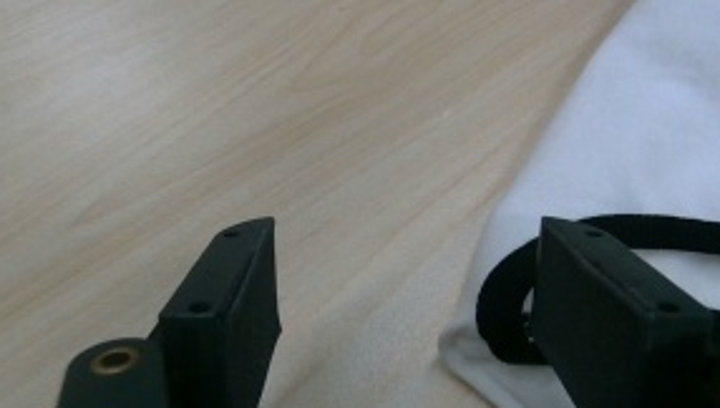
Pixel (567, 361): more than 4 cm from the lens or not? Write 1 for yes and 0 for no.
1

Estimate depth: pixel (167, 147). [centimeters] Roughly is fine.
16 cm

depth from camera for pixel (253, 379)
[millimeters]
82 mm

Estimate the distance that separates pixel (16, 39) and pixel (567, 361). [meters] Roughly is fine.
0.20 m

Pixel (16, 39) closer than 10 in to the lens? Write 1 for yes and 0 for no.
1

